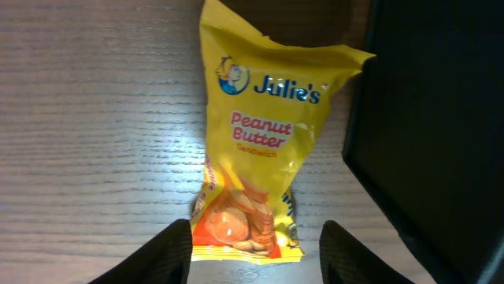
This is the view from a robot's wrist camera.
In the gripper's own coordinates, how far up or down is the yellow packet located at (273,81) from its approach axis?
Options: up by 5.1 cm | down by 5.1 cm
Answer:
up by 5.1 cm
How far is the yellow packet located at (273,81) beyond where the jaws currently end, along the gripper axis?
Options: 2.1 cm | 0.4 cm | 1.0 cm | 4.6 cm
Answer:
2.1 cm
